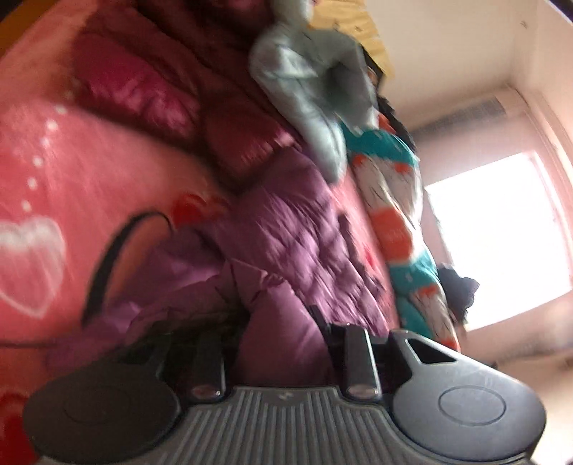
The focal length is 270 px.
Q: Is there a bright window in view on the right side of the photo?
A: Yes, there is.
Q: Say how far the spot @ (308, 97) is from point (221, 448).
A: 28.7 centimetres
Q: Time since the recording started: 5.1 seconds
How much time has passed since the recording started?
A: 5.1 seconds have passed since the recording started.
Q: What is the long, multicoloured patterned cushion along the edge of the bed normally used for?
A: It is normally used for resting or supporting the head or body.
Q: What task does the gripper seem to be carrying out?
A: It seems to be picking up or handling a piece of clothing on a bed.
